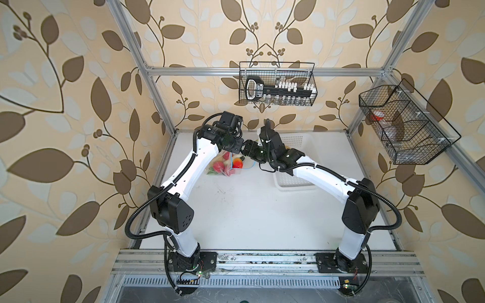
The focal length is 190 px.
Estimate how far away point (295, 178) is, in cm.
58.8
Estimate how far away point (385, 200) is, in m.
0.43
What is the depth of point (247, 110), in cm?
113.7
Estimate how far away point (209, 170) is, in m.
1.00
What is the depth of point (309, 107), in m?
1.12
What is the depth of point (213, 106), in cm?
111.0
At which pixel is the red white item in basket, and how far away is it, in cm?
(377, 116), 81.9 cm
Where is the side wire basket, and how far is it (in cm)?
(396, 117), 82.0 cm
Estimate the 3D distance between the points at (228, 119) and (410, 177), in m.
0.82
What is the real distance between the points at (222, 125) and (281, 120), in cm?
66.0
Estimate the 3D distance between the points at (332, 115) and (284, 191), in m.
0.59
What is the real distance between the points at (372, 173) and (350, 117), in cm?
36.7
